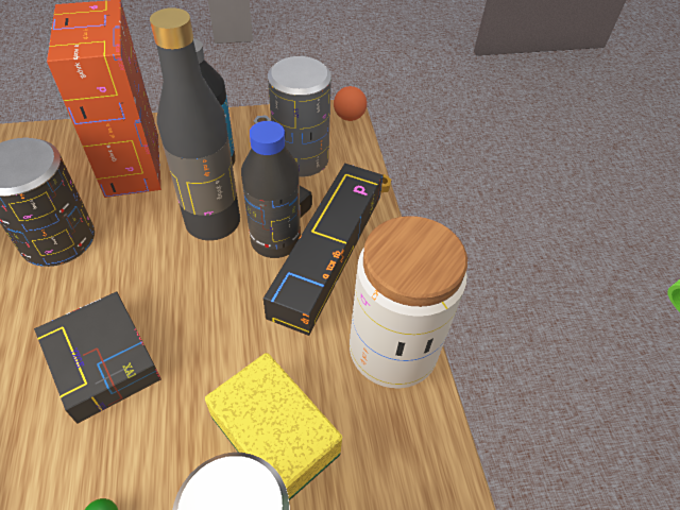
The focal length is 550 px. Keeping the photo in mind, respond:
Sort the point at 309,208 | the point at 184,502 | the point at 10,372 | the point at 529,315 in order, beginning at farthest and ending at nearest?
the point at 529,315 → the point at 309,208 → the point at 10,372 → the point at 184,502

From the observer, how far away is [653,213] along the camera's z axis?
5.836 feet

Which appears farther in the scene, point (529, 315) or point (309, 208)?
point (529, 315)

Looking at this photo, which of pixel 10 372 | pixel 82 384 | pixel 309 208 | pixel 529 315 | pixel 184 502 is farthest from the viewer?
pixel 529 315

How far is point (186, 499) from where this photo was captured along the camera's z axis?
31.4cm

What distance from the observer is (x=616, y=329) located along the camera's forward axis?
4.925 feet

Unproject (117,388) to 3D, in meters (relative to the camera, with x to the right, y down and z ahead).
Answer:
(-0.184, 0.110, 0.458)

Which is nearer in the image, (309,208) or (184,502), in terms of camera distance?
(184,502)

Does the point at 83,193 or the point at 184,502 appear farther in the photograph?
the point at 83,193

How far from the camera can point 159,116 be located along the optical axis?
1.575ft

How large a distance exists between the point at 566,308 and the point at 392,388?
47.15 inches

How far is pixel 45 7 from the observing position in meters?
2.397

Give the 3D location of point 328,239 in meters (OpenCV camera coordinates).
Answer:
(-0.011, -0.015, 0.545)

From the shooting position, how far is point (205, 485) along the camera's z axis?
1.046ft

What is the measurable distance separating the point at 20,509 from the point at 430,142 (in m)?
1.731

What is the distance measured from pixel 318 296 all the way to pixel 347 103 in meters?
0.292

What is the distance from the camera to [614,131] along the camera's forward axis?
79.85 inches

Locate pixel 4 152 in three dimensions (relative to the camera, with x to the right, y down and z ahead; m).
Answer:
(-0.302, -0.092, 0.499)

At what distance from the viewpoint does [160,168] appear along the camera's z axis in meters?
0.651

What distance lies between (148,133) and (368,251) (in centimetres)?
32.5

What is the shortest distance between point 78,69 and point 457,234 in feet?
4.386

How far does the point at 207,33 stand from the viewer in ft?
7.622

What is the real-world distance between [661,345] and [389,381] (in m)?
1.295
